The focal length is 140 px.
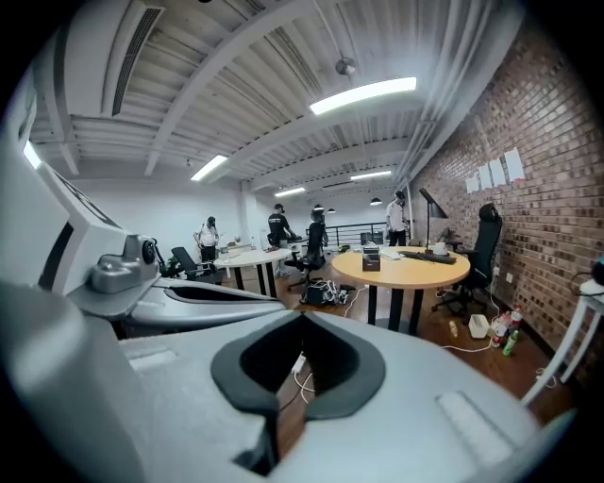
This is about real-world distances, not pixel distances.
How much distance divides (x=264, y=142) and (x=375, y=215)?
14.612 ft

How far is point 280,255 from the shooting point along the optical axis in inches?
67.74

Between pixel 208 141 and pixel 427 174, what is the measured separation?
5.250 metres

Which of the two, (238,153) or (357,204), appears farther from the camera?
(357,204)

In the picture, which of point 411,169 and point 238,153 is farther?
point 411,169

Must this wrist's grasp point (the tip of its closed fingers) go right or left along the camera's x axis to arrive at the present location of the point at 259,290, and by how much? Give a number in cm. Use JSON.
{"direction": "left", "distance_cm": 84.8}

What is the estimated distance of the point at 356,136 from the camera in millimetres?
2816

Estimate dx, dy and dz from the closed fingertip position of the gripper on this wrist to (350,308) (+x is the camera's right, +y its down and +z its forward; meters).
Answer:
(0.617, 0.828, 1.588)

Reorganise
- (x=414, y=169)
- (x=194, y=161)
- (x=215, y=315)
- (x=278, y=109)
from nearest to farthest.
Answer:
(x=215, y=315)
(x=278, y=109)
(x=194, y=161)
(x=414, y=169)

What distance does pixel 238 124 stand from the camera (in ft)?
6.775

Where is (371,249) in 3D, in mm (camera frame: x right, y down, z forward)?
(436, 61, 864)

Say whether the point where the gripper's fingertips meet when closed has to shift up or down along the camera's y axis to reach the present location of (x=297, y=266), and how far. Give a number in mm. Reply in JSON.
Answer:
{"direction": "down", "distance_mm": 346}

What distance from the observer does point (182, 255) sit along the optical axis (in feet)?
5.625

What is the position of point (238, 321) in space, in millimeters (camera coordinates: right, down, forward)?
(-39, 49, 75)

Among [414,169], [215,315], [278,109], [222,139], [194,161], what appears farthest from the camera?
[414,169]

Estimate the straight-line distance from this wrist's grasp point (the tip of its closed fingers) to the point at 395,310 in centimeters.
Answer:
100.8

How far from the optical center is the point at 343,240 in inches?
215.86

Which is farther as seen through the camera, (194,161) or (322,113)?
(194,161)

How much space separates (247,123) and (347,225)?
4583 mm

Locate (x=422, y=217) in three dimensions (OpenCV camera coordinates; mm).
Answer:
(3657, -696, 3621)

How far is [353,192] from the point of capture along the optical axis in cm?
526.2

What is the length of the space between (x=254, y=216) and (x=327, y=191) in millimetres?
3006

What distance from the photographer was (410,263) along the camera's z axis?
2.607ft

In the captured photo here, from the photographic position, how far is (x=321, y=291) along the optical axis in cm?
180.8

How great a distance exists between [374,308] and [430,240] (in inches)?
135.65

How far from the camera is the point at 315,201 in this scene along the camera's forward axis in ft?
18.153

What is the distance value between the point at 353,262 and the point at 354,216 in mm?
4778
